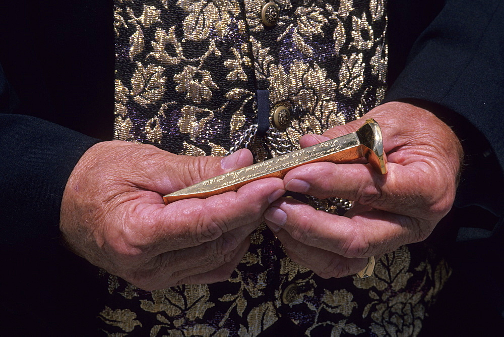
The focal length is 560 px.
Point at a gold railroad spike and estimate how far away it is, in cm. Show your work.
Location: (296, 159)
Endpoints: (163, 197), (382, 139)
Apparent size = √((382 − 163)² + (197 − 139)²) = 227 px
Real size ≈ 14.3 cm
Depth = focal length × real size / apparent size = 560 × 14.3 / 227 = 35.3 cm
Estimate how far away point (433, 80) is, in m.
0.451
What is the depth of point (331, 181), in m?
0.360
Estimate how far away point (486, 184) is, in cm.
46.7
